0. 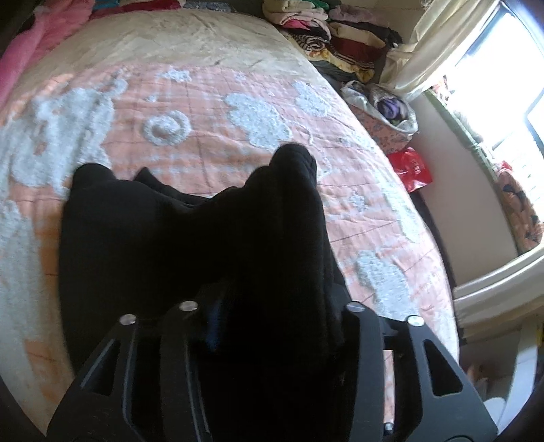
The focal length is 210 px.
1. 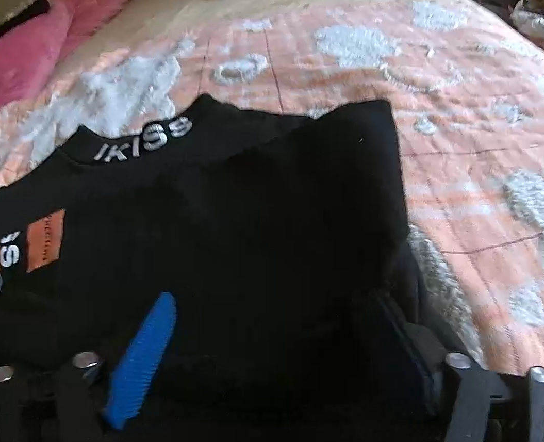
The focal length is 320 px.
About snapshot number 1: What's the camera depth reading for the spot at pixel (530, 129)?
approximately 18.5 centimetres

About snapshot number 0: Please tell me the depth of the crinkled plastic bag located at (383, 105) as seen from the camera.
approximately 102.9 centimetres

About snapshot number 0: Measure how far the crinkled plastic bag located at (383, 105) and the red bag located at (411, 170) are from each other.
approximately 45.2 centimetres

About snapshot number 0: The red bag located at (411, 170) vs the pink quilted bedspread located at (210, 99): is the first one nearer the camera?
no

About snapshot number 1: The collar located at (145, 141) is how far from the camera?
approximately 23.5 centimetres

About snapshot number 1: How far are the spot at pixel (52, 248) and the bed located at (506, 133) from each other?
approximately 35.2 centimetres

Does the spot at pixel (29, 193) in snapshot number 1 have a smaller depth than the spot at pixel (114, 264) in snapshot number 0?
no

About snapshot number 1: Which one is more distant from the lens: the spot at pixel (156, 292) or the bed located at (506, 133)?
the bed located at (506, 133)

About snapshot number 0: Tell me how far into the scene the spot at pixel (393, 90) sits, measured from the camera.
approximately 106.9 centimetres

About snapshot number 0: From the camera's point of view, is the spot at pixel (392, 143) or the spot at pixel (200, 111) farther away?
the spot at pixel (392, 143)

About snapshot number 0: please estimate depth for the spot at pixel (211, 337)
approximately 6.4 centimetres

